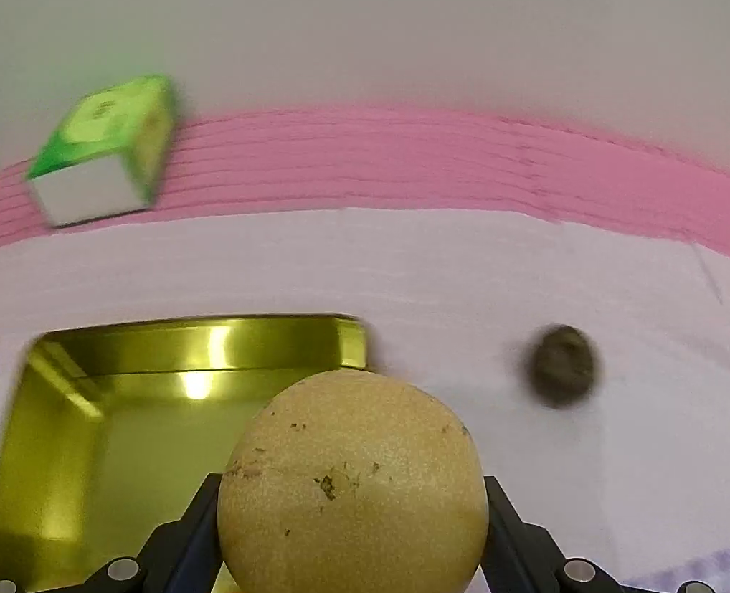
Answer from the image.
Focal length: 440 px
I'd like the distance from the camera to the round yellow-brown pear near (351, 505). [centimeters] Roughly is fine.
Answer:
7 cm
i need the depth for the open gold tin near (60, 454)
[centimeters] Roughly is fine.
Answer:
18 cm
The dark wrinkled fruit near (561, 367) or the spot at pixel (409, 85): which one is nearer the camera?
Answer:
the dark wrinkled fruit near (561, 367)
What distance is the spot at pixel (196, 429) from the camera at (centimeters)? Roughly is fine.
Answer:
20 cm
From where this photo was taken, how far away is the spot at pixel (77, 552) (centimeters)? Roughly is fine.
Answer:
15 cm
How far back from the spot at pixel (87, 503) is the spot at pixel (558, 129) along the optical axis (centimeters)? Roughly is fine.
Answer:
21 cm
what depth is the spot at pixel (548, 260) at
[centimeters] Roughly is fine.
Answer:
27 cm
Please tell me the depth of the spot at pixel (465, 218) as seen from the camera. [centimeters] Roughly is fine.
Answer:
29 cm
